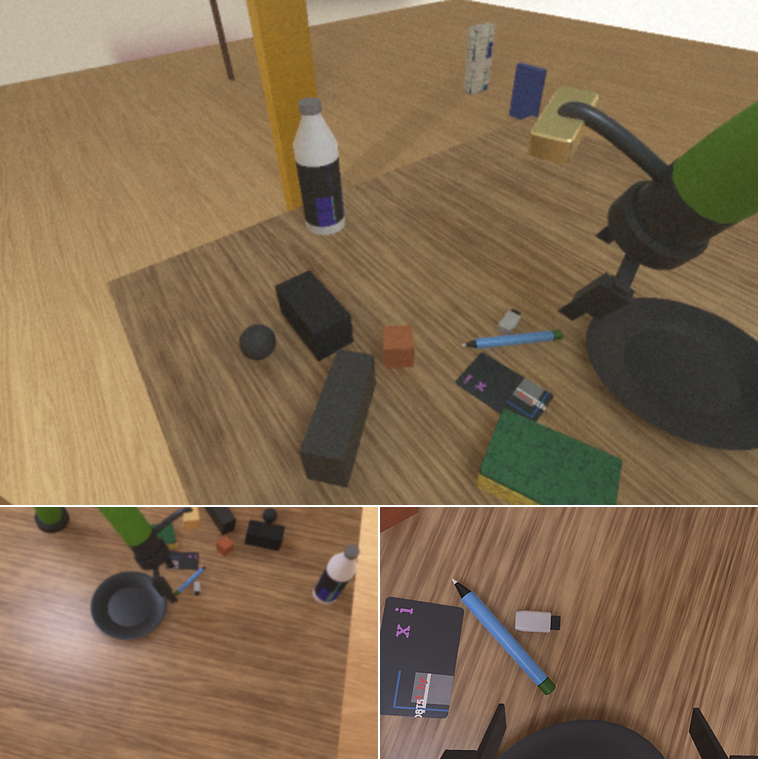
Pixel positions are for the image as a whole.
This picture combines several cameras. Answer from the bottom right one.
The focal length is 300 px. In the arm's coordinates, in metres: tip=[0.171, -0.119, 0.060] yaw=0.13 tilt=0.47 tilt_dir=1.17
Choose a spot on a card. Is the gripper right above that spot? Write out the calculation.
Card: at (415, 659)
Spot straight below the gripper: (568, 691)
Gap right in the picture: about -0.117 m
Gap up in the picture: about 0.026 m
Picture right, in the arm's axes = (cos(yaw), sin(yaw)) = (cos(0.13), sin(0.13)) = (0.992, 0.130)
Picture up, in the arm's axes = (-sin(yaw), cos(yaw)) = (-0.130, 0.992)
Move = gap right * picture right + gap up * picture up = -0.117 * (0.992, 0.130) + 0.026 * (-0.130, 0.992) = (-0.119, 0.011) m
Target = tip + move = (0.171, -0.119) + (-0.119, 0.011) = (0.052, -0.108) m
Distance to move = sqrt((-0.119)^2 + 0.011^2) = 0.120 m
Lined up (within 0.02 m)? 0.120 >= 0.02, so no
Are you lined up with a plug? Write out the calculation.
Plug: at (536, 621)
Spot straight below the gripper: (568, 691)
Gap right in the picture: about -0.029 m
Gap up in the picture: about 0.057 m
Picture right, in the arm's axes = (cos(yaw), sin(yaw)) = (cos(0.13), sin(0.13)) = (0.992, 0.130)
Picture up, in the arm's axes = (-sin(yaw), cos(yaw)) = (-0.130, 0.992)
Move = gap right * picture right + gap up * picture up = -0.029 * (0.992, 0.130) + 0.057 * (-0.130, 0.992) = (-0.036, 0.053) m
Target = tip + move = (0.171, -0.119) + (-0.036, 0.053) = (0.135, -0.066) m
Distance to move = sqrt((-0.036)^2 + 0.053^2) = 0.064 m
Lined up (within 0.02 m)? 0.064 >= 0.02, so no
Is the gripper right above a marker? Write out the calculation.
Marker: at (504, 638)
Spot straight below the gripper: (568, 691)
Gap right in the picture: about -0.053 m
Gap up in the picture: about 0.043 m
Picture right, in the arm's axes = (cos(yaw), sin(yaw)) = (cos(0.13), sin(0.13)) = (0.992, 0.130)
Picture up, in the arm's axes = (-sin(yaw), cos(yaw)) = (-0.130, 0.992)
Move = gap right * picture right + gap up * picture up = -0.053 * (0.992, 0.130) + 0.043 * (-0.130, 0.992) = (-0.058, 0.036) m
Target = tip + move = (0.171, -0.119) + (-0.058, 0.036) = (0.113, -0.083) m
Distance to move = sqrt((-0.058)^2 + 0.036^2) = 0.068 m
Lined up (within 0.02 m)? 0.068 >= 0.02, so no
